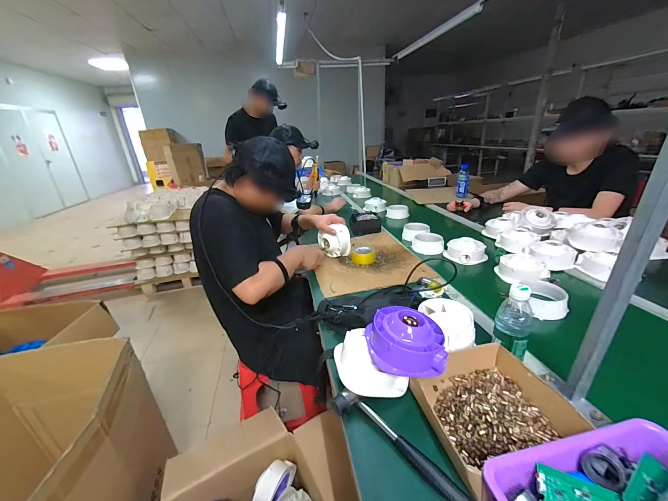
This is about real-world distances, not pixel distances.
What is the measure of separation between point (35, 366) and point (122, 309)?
50.36 inches

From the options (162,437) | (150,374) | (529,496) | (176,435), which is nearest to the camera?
(529,496)

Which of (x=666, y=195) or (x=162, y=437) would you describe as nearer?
(x=666, y=195)

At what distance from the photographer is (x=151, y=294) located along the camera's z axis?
2180mm

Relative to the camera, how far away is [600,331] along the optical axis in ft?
1.440

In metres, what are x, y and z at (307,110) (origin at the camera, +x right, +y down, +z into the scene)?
(-0.246, -1.298, 2.604)

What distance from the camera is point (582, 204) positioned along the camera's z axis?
1.418 metres

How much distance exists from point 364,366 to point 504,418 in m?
0.239

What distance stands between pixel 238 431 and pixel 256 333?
309 millimetres

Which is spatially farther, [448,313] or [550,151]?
[550,151]

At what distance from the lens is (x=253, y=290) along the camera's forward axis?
0.755 metres

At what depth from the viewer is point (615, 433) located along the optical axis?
0.383 metres

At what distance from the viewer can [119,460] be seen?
27.02 inches

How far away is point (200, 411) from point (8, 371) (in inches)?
29.01

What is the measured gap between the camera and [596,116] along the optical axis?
1.212 meters

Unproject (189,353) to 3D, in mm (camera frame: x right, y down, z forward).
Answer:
(-860, 611, 1678)

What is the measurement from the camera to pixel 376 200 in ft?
5.756

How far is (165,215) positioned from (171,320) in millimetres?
747

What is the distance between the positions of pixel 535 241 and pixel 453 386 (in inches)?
30.92

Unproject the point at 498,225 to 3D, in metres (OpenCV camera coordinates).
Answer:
(0.703, -0.108, 1.202)

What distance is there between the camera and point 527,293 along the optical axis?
514mm

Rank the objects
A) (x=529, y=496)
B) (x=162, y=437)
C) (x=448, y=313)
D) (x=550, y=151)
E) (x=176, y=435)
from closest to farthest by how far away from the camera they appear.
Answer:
1. (x=529, y=496)
2. (x=448, y=313)
3. (x=162, y=437)
4. (x=176, y=435)
5. (x=550, y=151)

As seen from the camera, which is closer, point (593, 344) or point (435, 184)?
point (593, 344)
